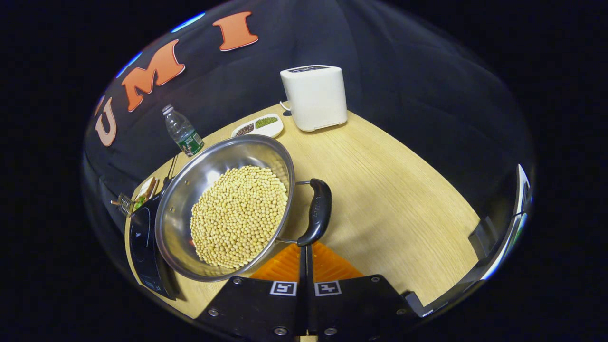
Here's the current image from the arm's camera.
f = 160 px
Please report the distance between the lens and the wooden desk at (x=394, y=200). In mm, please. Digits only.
184
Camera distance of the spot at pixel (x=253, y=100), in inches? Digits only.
22.2
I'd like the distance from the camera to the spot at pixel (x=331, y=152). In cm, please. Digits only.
27.8
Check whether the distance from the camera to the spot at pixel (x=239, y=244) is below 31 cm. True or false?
True
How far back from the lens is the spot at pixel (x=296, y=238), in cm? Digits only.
18.2
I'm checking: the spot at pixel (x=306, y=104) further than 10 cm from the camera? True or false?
True
